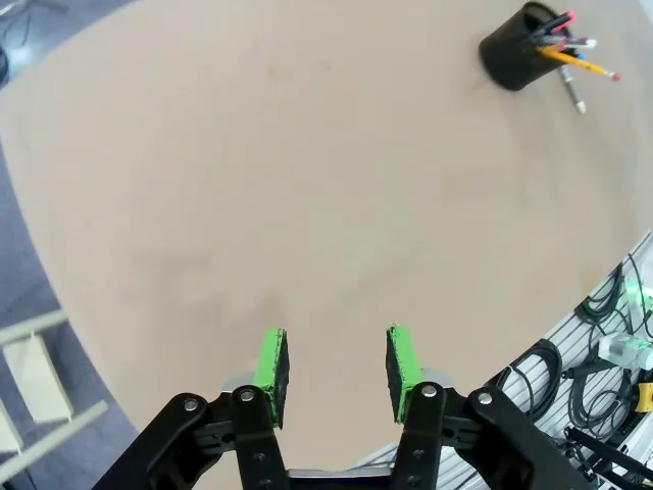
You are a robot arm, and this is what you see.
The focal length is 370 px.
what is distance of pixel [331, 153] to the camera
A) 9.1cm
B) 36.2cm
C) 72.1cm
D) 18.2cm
B
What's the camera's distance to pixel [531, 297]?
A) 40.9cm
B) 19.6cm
A
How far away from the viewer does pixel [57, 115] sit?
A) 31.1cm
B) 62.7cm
A
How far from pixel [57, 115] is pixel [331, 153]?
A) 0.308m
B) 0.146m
A
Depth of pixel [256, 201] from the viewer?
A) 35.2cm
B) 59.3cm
A
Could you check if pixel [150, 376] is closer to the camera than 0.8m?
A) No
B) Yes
B
